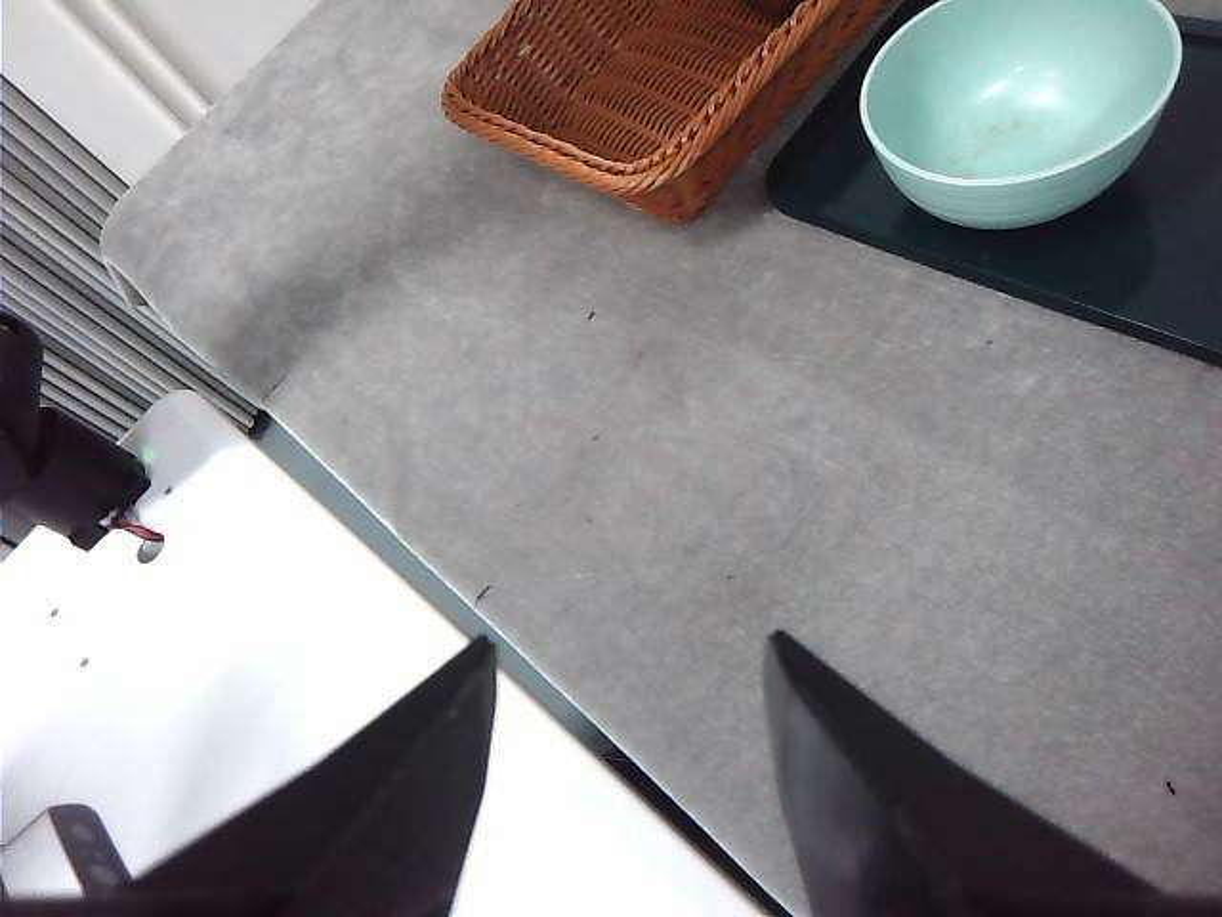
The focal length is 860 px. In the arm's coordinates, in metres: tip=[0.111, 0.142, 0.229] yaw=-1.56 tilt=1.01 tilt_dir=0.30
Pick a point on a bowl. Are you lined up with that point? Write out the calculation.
Bowl: at (1007, 109)
Going straight down, the gripper lands at: (886, 867)
Gap right in the picture ≈ 0.108 m
Gap up in the picture ≈ 0.314 m
Picture right, in the arm's axes = (cos(yaw), sin(yaw)) = (cos(-1.56), sin(-1.56)) = (0.011, -1.000)
Picture up, in the arm's axes = (-sin(yaw), cos(yaw)) = (1.000, 0.011)
Move = gap right · picture right + gap up · picture up = 0.108 · (0.011, -1.000) + 0.314 · (1.000, 0.011) = (0.315, -0.105) m
Goal = tip + move = (0.111, 0.142) + (0.315, -0.105) = (0.426, 0.037) m
Length of the move = √(0.315² + (-0.105)²) = 0.332 m
Lined up (within 0.02 m)? 0.332 ≥ 0.02, so no
